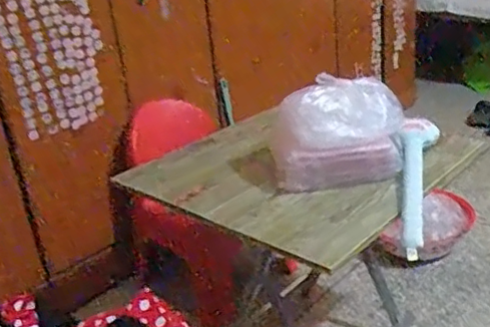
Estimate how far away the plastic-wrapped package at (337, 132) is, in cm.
115.6
